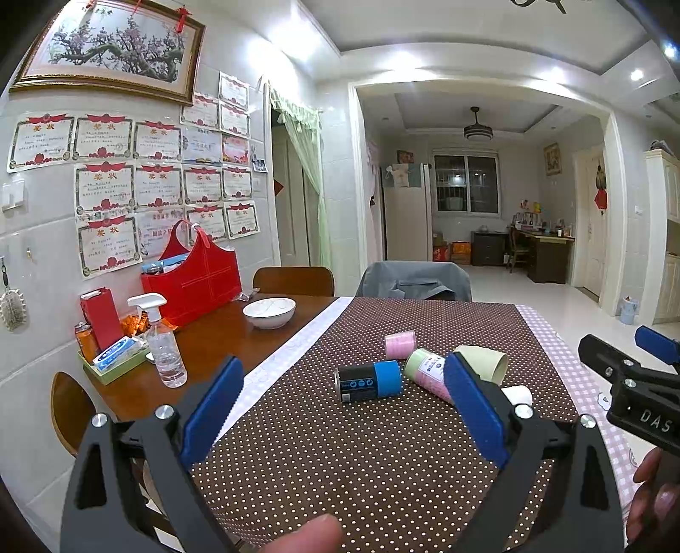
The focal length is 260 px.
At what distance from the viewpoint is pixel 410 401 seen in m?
0.425

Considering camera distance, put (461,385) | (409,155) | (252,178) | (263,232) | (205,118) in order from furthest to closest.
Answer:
(409,155), (263,232), (252,178), (205,118), (461,385)

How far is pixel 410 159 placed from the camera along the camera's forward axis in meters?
3.767

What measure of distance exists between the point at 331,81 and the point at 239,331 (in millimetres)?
2702

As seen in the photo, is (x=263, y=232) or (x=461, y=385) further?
(x=263, y=232)

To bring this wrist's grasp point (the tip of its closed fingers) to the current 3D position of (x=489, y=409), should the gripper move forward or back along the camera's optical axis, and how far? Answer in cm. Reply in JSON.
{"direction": "back", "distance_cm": 6.0}

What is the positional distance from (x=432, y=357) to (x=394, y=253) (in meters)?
3.716

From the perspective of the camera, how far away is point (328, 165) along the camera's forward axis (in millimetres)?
2423

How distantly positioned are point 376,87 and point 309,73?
2.306 ft

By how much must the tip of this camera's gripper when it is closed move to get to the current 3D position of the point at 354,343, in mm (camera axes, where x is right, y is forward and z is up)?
(31, 521, -113)

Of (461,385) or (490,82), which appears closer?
(461,385)

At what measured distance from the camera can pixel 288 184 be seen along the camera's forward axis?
2.434 meters

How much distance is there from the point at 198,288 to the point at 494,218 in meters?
5.115

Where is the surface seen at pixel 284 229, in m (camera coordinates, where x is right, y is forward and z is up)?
(-0.582, 2.547, 0.567)

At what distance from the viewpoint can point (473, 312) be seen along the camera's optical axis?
0.772 meters

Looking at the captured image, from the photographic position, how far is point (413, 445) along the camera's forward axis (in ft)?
1.074

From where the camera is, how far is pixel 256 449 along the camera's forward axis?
33.0cm

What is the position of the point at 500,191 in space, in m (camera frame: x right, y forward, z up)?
(3.064, 4.177, 1.829)

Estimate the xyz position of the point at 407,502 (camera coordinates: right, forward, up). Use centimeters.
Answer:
(8.1, 23.2, -26.6)

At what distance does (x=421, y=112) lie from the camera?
335.7cm

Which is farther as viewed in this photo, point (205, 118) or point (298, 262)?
point (298, 262)

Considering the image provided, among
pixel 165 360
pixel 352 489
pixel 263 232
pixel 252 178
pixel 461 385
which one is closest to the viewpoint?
pixel 461 385

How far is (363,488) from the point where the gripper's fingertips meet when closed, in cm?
26.0

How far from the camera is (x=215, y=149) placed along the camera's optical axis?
1.121m

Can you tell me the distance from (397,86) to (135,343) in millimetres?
2907

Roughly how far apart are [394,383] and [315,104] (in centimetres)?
274.0

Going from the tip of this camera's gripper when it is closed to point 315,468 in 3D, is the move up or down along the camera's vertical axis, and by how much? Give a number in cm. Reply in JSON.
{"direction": "down", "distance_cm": 21.9}
